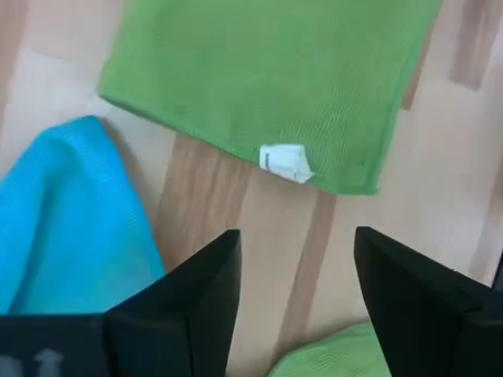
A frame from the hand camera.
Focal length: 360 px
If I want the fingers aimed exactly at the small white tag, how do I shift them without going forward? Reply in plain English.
For the TCP to aim directly at the small white tag, the required in-plane correction is 0.0 in to the left and 0.1 in up.

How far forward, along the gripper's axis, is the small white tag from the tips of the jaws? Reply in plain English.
Along where the gripper points, the separation between its tips and the small white tag is 3.1 in.

